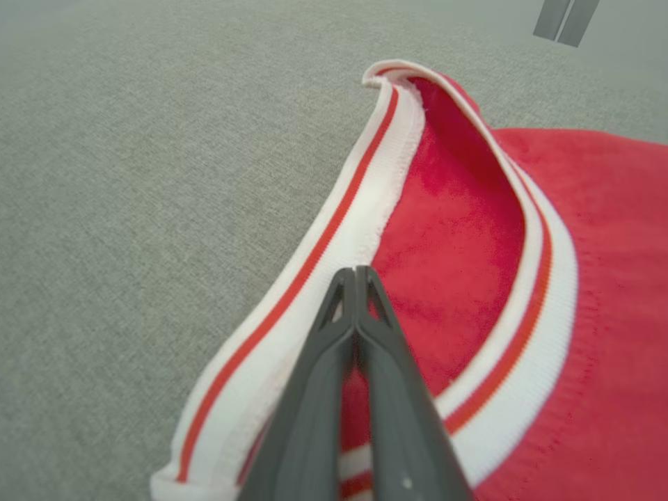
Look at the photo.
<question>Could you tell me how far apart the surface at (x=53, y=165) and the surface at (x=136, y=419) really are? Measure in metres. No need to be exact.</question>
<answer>0.15 m</answer>
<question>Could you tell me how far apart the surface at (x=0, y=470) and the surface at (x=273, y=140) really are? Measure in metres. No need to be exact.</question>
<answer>0.16 m</answer>
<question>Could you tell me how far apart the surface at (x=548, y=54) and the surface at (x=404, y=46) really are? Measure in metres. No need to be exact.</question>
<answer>0.10 m</answer>
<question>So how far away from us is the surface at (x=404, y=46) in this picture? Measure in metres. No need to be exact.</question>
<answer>0.24 m</answer>
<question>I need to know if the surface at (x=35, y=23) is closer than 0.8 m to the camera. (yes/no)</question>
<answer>yes</answer>
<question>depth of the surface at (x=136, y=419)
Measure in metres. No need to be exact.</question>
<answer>0.11 m</answer>
